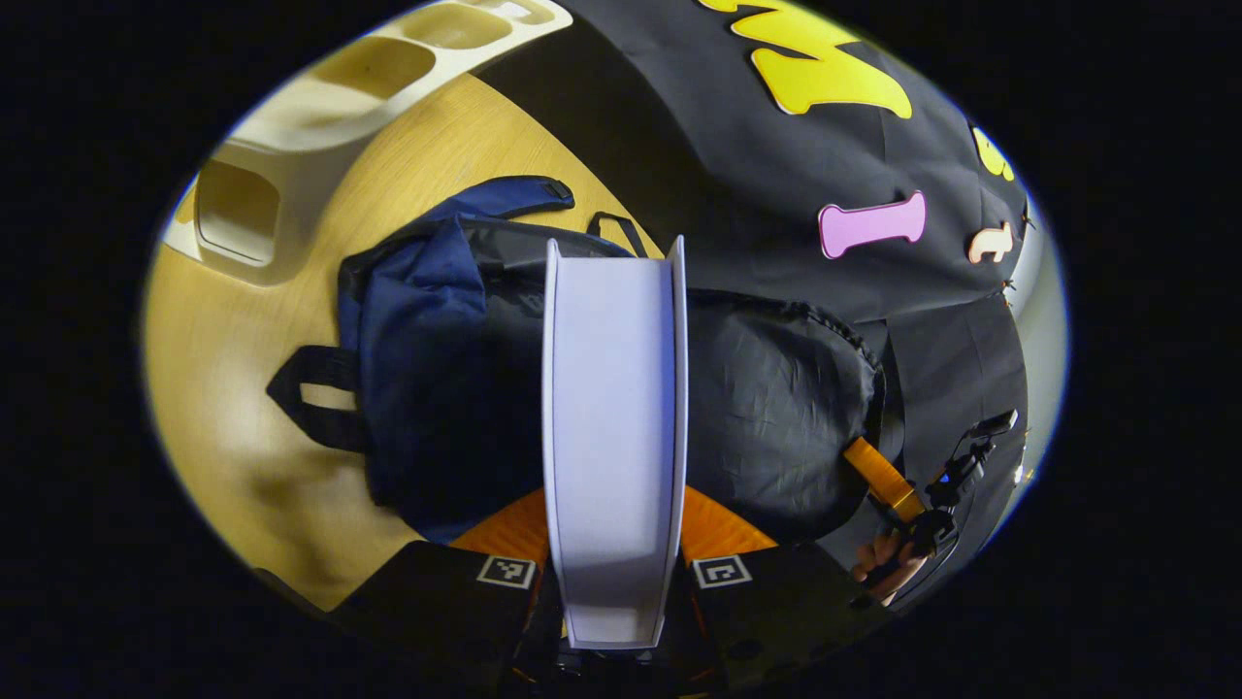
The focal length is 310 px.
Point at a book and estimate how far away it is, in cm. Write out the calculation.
Location: (613, 408)
Edge pixels: (543, 444), (687, 444)
Size in the image = 687 − 543 = 144 px
Real size ≈ 4.4 cm
Depth = focal length × real size / size in the image = 310 × 4.4 / 144 = 9.5 cm
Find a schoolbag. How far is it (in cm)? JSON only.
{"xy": [426, 358], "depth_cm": 15.0}
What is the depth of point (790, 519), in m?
0.184
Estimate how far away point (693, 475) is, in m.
0.185
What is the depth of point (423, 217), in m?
0.170
